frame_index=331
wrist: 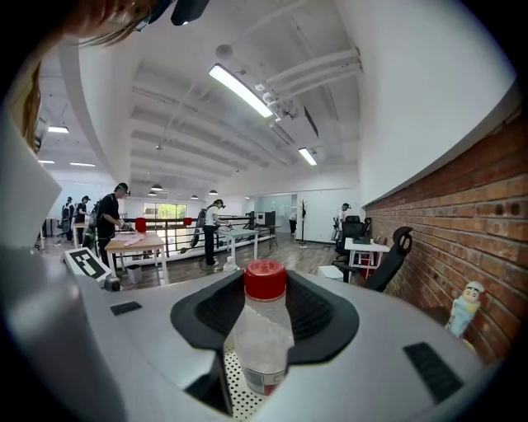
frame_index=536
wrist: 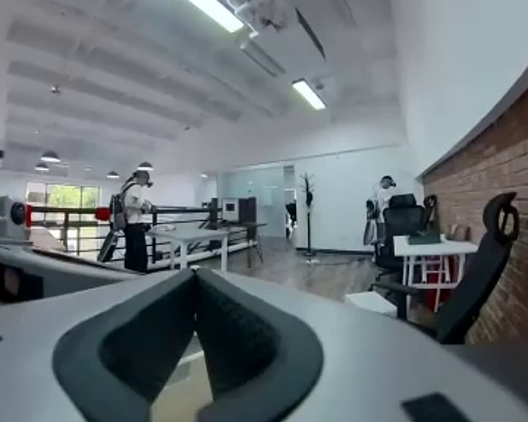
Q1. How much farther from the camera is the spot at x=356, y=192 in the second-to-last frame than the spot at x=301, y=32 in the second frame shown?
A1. 201 centimeters

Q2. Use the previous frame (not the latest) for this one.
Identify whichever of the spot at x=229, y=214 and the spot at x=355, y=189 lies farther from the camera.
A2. the spot at x=229, y=214

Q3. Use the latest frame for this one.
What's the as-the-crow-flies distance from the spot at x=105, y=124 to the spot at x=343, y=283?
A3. approx. 617 centimeters

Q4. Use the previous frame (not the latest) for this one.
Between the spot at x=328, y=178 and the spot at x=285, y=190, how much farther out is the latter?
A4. approx. 100 centimeters

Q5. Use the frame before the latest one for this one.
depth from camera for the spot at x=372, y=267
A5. approx. 121 centimeters

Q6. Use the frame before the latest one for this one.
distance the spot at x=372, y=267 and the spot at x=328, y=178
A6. approx. 396 centimeters

